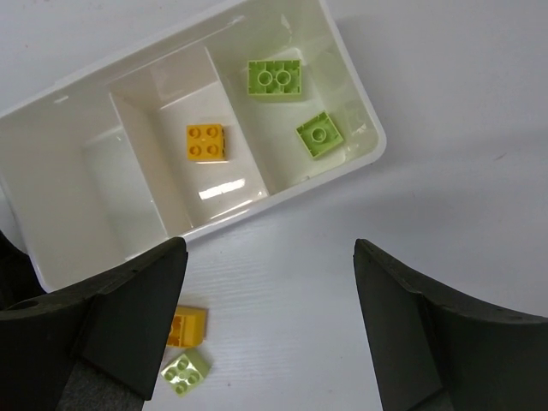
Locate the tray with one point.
(360, 163)
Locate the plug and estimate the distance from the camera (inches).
not visible
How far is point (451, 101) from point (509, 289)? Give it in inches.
7.2 inches
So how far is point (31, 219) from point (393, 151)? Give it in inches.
12.1 inches
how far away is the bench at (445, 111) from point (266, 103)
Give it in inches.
6.6 inches
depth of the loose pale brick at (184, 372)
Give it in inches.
12.4 inches
